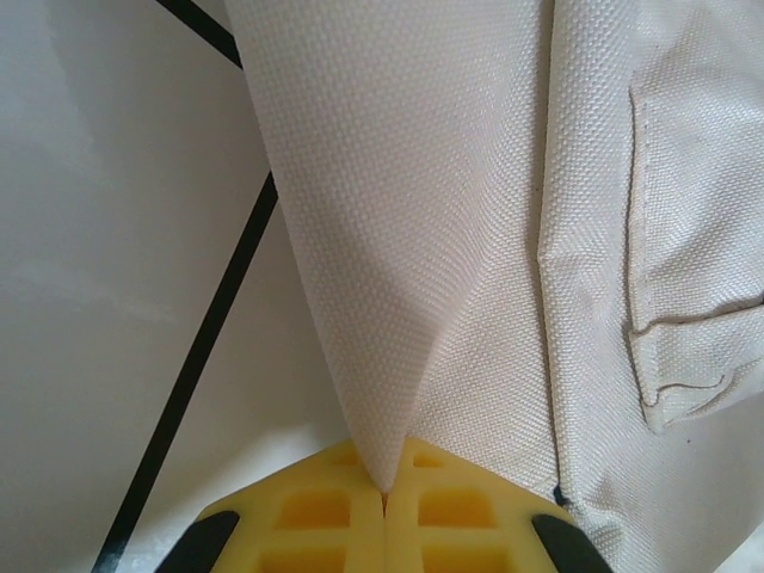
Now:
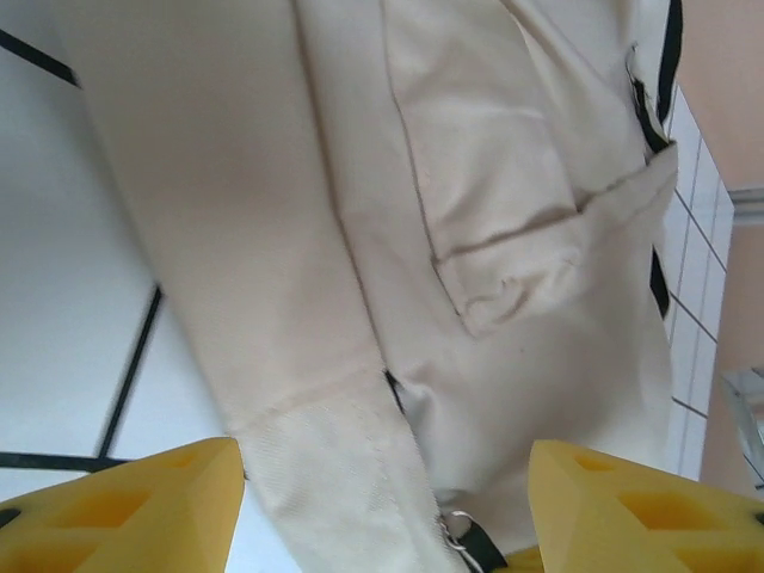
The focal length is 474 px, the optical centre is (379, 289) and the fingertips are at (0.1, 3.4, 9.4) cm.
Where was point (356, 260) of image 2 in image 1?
[545, 323]
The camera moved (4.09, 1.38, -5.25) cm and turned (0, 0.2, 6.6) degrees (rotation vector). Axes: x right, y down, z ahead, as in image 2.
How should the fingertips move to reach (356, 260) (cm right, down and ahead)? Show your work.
Same point in image 1: (545, 323)
Lens distortion: small
Corrected for the turn = (545, 323) rotated by (0, -0.2, -6.6) degrees = (546, 304)
Disparity in x = 546 - 356 = 190 px
Pixels from centre = 546 - 379 = 167 px
Depth = (focal length * move right - pixels from centre * move ahead) / disparity = (474 * 4.09 - 167 * (-5.25)) / 190 = (1938.66 - (-876.75)) / 190 = 2815.41 / 190 = 14.8 cm
Right of the camera = (x - centre x) * depth / focal length = (356 - 379) * 14.8 / 474 = -0.7 cm
Down from the camera = (y - centre y) * depth / focal length = (260 - 289) * 14.8 / 474 = -0.9 cm
Offset = (right, down, depth) - fingertips = (-0.7, -0.9, 14.8) - (0.1, 3.4, 9.4) = (-0.8, -4.3, 5.4) cm
Between the fingers? no
